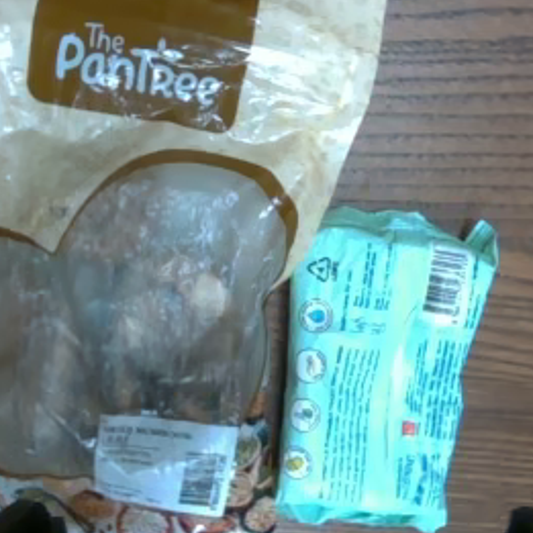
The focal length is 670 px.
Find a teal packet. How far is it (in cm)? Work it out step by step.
Location: (391, 280)
Edges: (371, 522), (399, 213)
Size in the image = sqrt((399 - 371)^2 + (522 - 213)^2) = 310 px
True size ≈ 12.2 cm
Depth = focal length * true size / size in the image = 670 * 12.2 / 310 = 26.4 cm
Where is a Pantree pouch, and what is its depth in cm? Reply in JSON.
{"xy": [156, 68], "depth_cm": 21.7}
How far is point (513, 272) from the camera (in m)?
0.28
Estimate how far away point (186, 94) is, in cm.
22.3
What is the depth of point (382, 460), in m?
0.26
